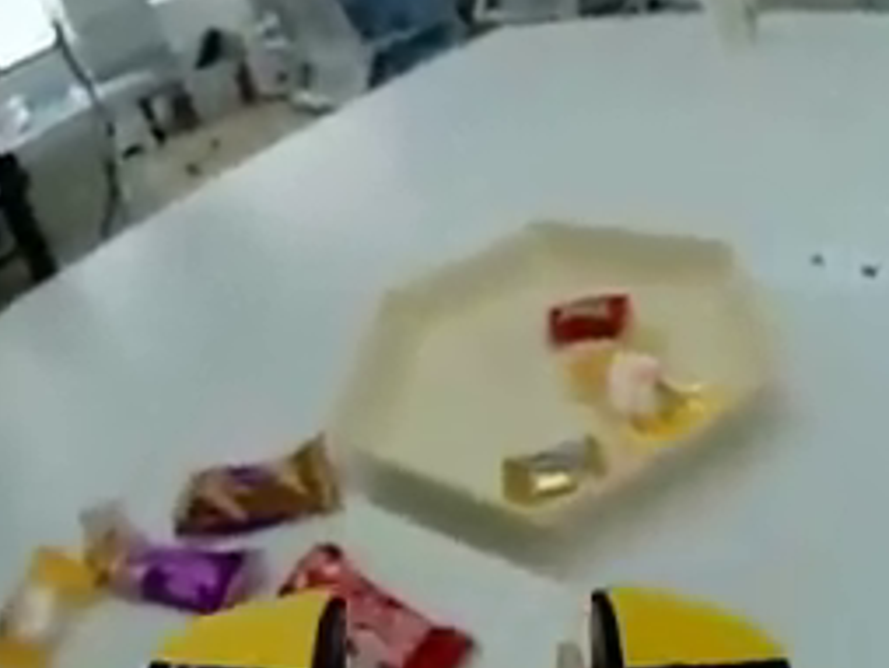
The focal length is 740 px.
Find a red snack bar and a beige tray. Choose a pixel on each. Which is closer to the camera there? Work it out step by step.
Red snack bar: pixel (414, 652), depth ≈ 23.1 cm
Beige tray: pixel (463, 382), depth ≈ 37.3 cm
Comparison: 23.1 < 37.3
Closer: red snack bar
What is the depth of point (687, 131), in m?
0.60
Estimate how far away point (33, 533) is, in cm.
34.4
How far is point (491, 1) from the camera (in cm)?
255.1
